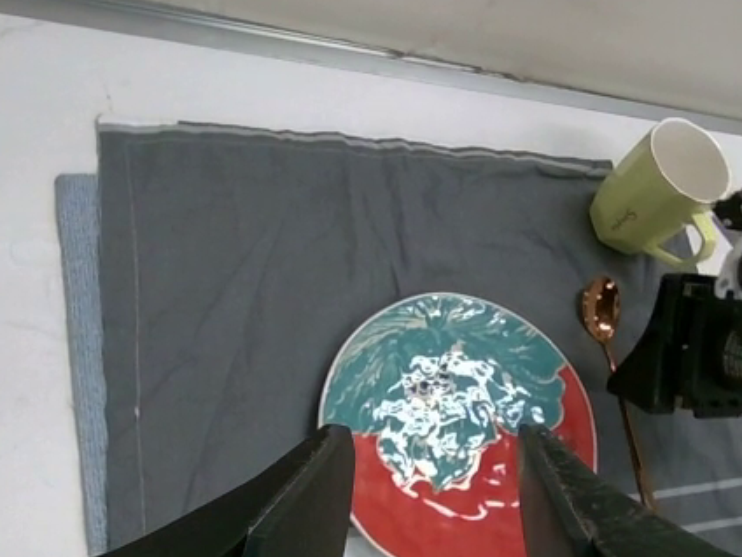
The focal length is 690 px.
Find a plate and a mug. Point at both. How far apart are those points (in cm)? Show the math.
Plate: at (436, 382), depth ≈ 51.8 cm
Mug: at (660, 190), depth ≈ 55.6 cm
Gap across the image ≈ 23.9 cm
Depth gap = 55.6 - 51.8 = 3.8 cm
Straight-line distance = √(gap across the image² + depth gap²) = √(23.9² + 3.8²) = 24.2 cm
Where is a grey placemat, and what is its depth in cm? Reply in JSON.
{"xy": [233, 228], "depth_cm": 50.1}
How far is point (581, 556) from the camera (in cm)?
7.7
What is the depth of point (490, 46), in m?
0.65
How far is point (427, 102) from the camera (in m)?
0.62
